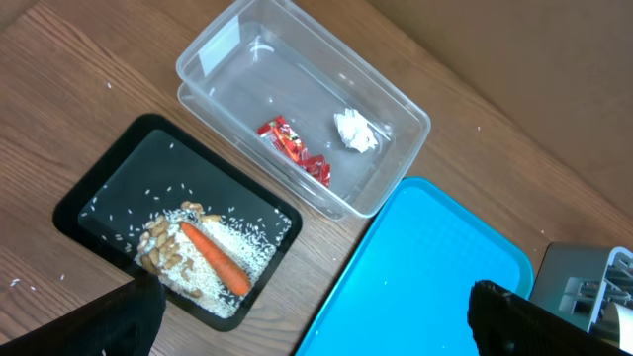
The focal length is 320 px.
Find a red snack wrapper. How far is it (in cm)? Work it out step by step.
Pixel: (275, 132)
Edges: (267, 122), (329, 182)
Size in pixels = sqrt((329 - 267)^2 + (182 - 122)^2) = 86 px
Real size: about 12.7 cm
Distance from the camera = focal length * real size / size in pixels = 320 * 12.7 / 86 = 47.3 cm
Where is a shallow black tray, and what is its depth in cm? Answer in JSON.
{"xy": [154, 159], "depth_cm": 45.5}
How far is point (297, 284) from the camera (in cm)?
47.5
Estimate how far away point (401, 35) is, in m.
0.608
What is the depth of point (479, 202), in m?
0.580
